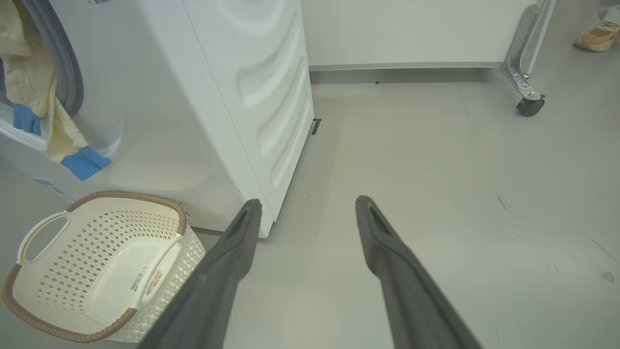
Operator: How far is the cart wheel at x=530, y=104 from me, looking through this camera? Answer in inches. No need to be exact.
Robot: 26 inches
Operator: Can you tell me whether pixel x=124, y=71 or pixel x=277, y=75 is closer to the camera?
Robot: pixel x=124, y=71
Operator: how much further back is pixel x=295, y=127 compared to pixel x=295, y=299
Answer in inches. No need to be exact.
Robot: 6 inches
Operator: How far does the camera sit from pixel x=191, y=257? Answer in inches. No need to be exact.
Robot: 16 inches
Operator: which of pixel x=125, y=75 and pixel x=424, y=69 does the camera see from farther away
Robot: pixel x=424, y=69
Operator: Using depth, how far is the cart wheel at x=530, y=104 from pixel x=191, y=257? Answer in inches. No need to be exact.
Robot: 37 inches
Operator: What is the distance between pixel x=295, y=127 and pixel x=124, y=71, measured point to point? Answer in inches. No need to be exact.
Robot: 14 inches
